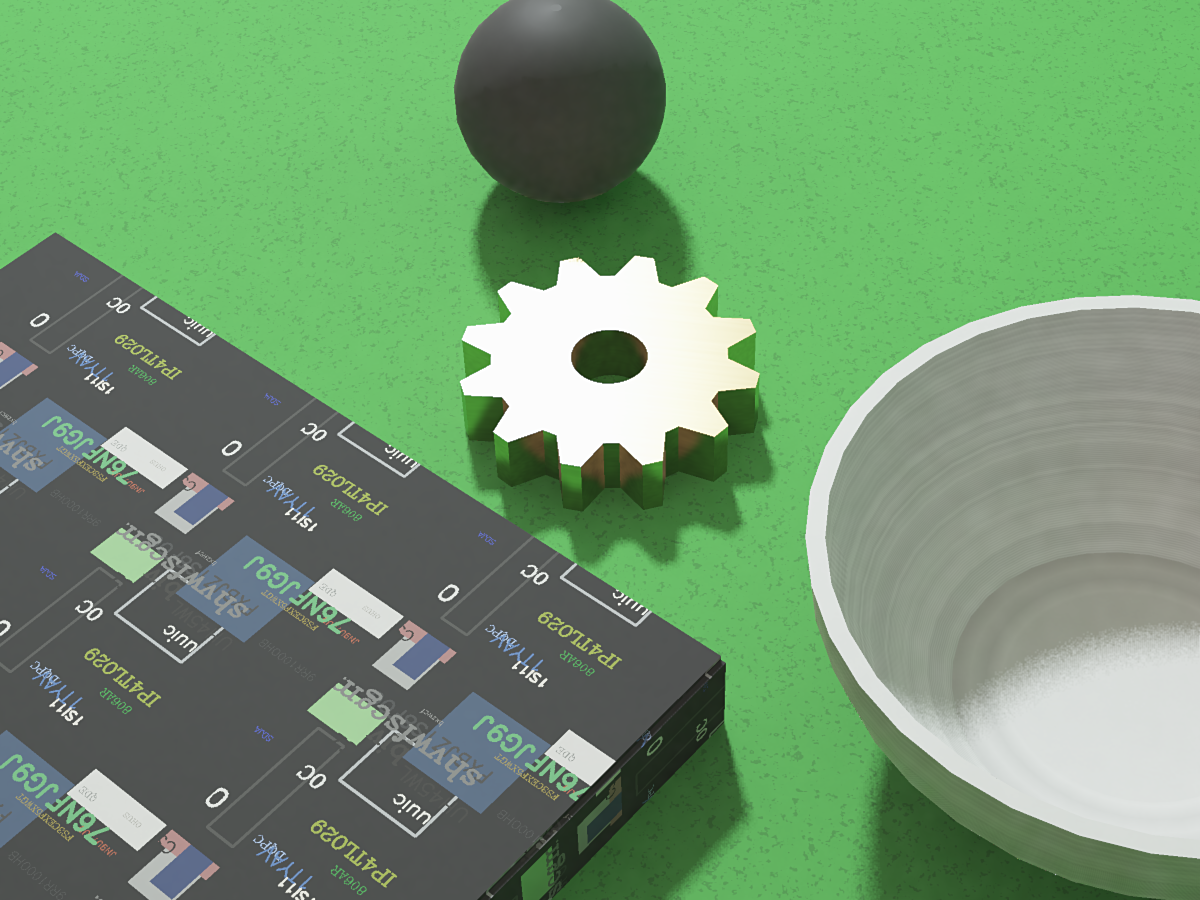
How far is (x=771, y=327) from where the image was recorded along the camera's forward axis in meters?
0.430

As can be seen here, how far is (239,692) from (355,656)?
0.019m

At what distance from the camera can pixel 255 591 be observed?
14.40 inches

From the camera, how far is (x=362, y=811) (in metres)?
0.336

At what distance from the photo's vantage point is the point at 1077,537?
1.258 ft

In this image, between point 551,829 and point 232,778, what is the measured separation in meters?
0.050

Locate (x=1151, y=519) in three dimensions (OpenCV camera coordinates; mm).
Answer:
(96, 12, 383)

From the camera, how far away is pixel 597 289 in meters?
0.421

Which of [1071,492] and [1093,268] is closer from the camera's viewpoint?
[1071,492]

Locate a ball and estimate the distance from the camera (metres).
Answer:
[560, 97], 0.426 metres

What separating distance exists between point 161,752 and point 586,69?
6.28 inches

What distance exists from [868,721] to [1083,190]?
0.564 ft

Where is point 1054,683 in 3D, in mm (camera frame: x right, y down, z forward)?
(75, 39, 365)

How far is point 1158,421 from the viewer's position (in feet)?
1.253

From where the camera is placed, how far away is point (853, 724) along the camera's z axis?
36.5cm

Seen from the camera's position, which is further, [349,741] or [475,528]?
[475,528]

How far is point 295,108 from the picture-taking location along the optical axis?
48.0 cm

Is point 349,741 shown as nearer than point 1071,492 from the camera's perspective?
Yes
